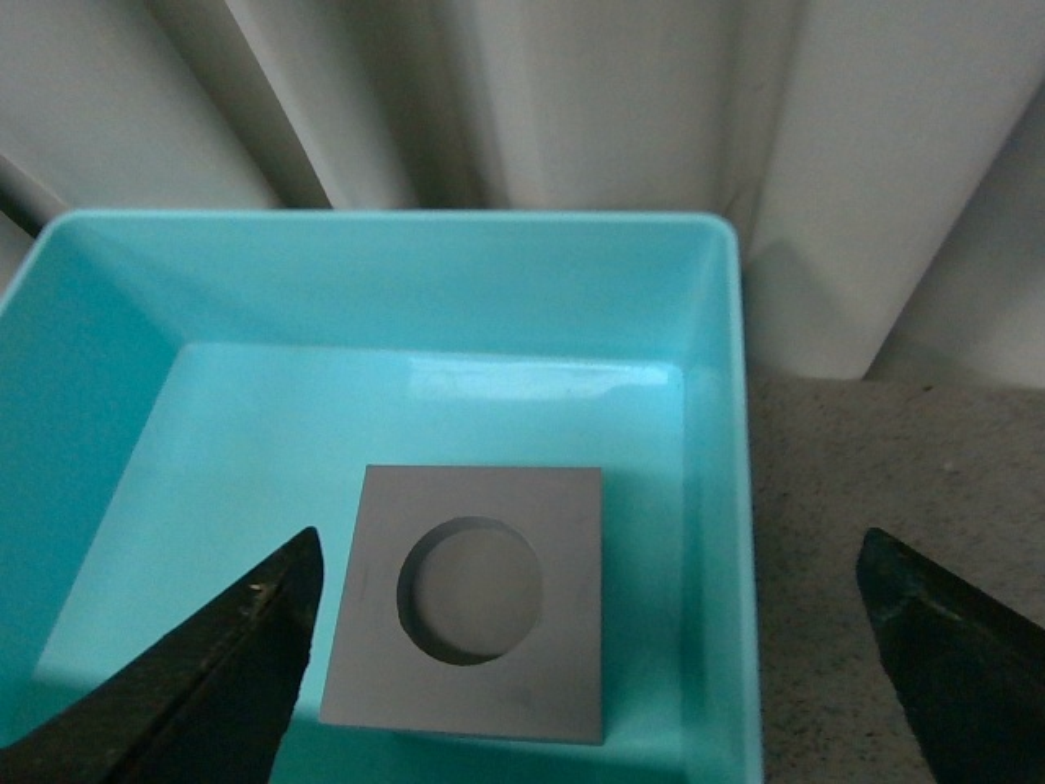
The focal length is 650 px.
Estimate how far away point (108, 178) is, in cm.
29.2
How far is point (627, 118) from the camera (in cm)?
24.5
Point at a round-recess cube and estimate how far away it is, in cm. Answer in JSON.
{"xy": [464, 614], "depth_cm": 22.7}
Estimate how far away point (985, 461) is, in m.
0.303
